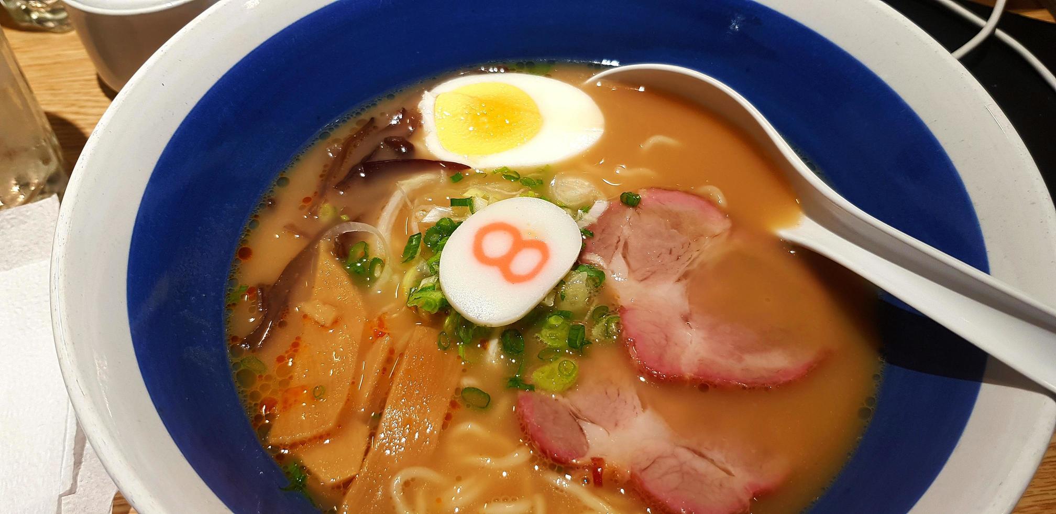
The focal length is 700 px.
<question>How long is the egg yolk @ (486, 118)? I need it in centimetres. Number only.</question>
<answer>3.1</answer>
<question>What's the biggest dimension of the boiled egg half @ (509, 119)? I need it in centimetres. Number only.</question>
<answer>5.4</answer>
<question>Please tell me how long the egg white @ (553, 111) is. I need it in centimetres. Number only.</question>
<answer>5.4</answer>
